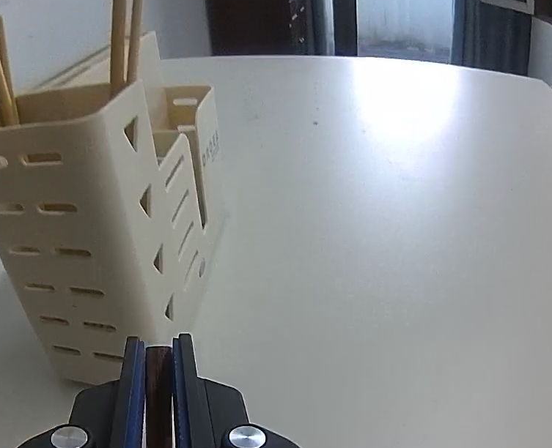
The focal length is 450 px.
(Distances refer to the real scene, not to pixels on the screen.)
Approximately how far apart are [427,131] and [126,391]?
550mm

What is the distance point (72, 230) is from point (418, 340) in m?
0.219

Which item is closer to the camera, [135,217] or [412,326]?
[135,217]

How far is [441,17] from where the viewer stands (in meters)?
2.860

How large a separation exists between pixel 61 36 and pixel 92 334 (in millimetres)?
1161

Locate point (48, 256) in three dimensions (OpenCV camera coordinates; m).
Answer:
(-0.106, 0.015, 0.192)

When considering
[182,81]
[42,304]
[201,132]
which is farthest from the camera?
[182,81]

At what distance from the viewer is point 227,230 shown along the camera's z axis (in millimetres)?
380

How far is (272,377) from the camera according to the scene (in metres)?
0.254

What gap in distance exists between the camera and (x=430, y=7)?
9.328 ft

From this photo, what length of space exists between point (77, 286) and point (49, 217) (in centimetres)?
4.1

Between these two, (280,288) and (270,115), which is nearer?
(280,288)

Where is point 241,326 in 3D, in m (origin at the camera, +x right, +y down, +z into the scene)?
(-0.021, 0.067, 0.288)

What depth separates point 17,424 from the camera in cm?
21.2

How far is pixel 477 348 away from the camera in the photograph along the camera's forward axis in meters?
0.268

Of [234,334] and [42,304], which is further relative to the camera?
[234,334]

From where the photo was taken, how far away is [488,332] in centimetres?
28.0

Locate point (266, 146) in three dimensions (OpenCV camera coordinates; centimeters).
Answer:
(-0.9, -9.1, 52.3)

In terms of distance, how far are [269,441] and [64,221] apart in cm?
14.3

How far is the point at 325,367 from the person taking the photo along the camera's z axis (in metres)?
0.260

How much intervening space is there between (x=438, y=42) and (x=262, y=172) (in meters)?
3.074

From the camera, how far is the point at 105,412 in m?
0.081

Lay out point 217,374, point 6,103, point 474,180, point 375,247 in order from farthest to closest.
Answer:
point 474,180, point 375,247, point 217,374, point 6,103
